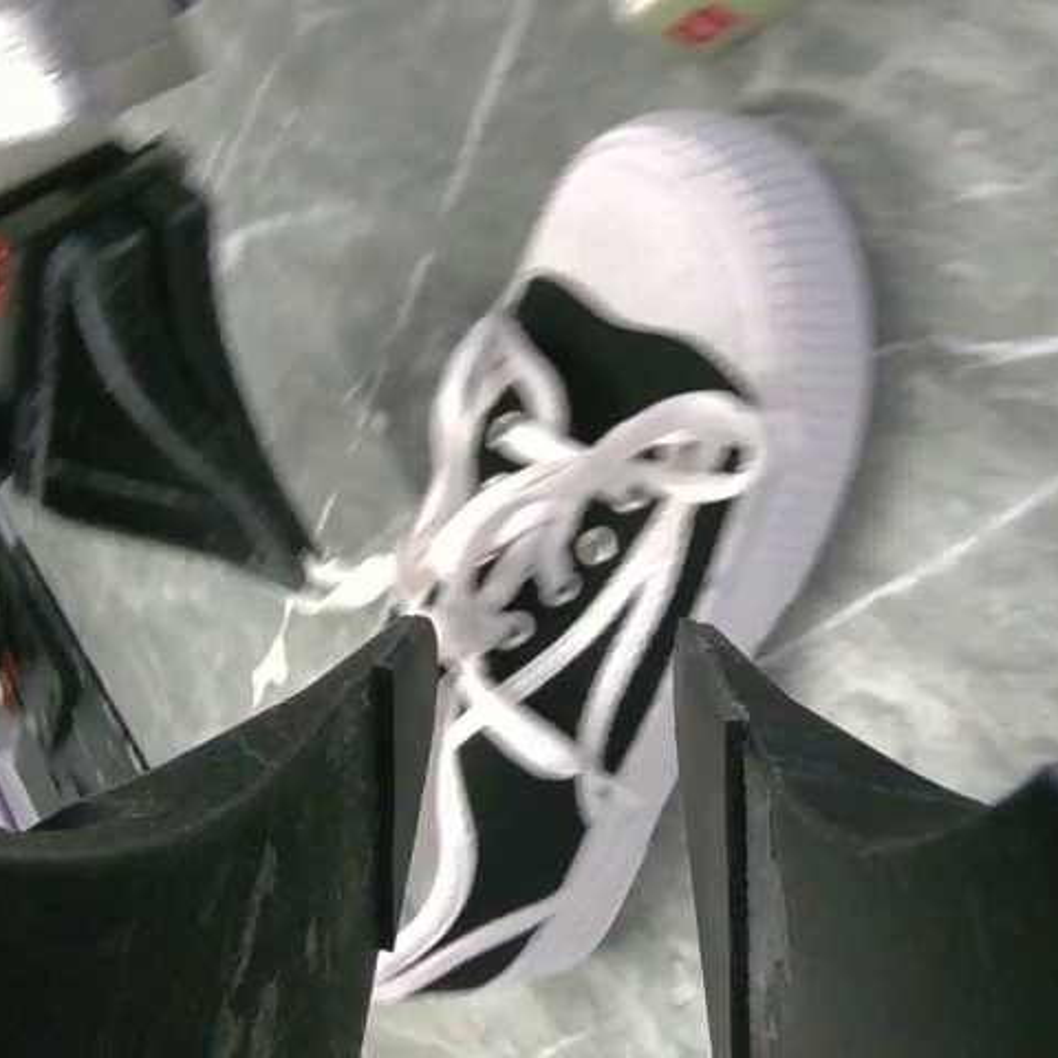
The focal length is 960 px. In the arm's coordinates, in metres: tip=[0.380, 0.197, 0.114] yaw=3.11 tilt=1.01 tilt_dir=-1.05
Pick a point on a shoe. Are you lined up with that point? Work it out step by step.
Shoe: at (653, 391)
Going straight down, the gripper lands at: (855, 580)
Offset right in the image ≈ -0.030 m
Offset up in the image ≈ 0.044 m
Image right, in the arm's axes = (cos(yaw), sin(yaw)) = (cos(3.11), sin(3.11)) = (-1.000, 0.032)
Image up, in the arm's axes = (-sin(yaw), cos(yaw)) = (-0.032, -1.000)
Move = offset right · image right + offset up · image up = -0.030 · (-1.000, 0.032) + 0.044 · (-0.032, -1.000) = (0.029, -0.045) m
Target = tip + move = (0.380, 0.197) + (0.029, -0.045) = (0.409, 0.152) m
Distance to move = √(0.029² + (-0.045)²) = 0.054 m
Lined up (within 0.02 m)? 0.054 ≥ 0.02, so no
